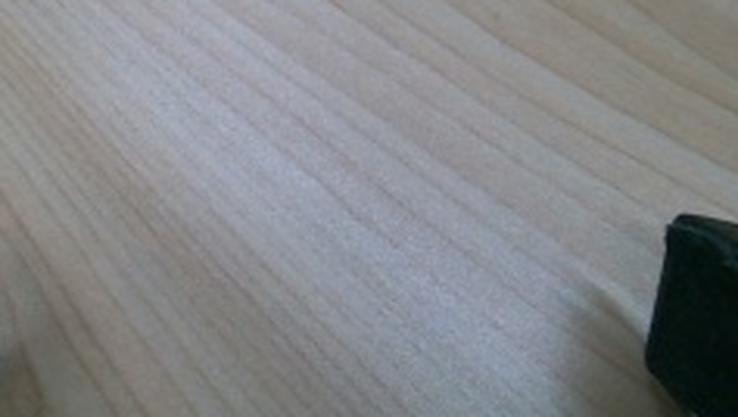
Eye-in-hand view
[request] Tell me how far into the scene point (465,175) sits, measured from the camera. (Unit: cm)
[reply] ~11.3 centimeters
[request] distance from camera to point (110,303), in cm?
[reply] ~9.5 centimeters
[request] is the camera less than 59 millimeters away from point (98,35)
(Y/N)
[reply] N
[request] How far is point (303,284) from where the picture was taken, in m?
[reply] ~0.101 meters
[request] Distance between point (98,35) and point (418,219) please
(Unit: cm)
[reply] ~6.5 centimeters
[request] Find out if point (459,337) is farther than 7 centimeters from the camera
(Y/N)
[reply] Y
